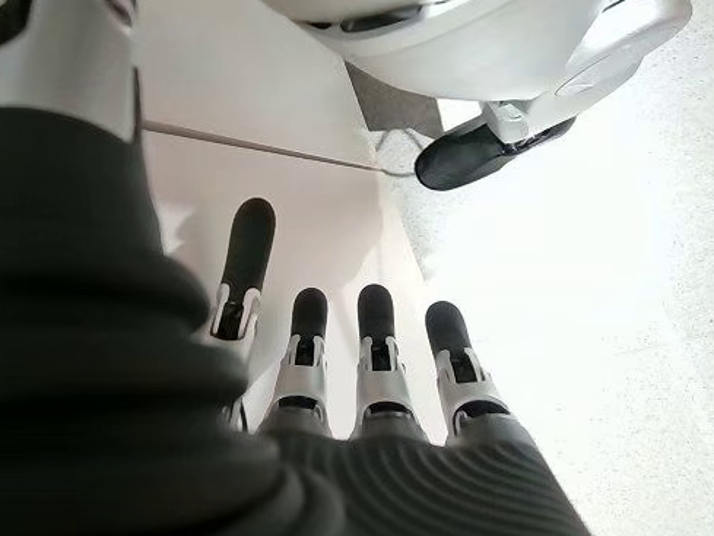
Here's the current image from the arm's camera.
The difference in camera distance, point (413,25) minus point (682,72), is -42.7 cm.
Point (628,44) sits 20.7 cm from the camera.
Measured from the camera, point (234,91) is 19.1 cm away.
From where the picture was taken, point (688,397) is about 59.1 cm away.
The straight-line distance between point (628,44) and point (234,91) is 17.8 cm.
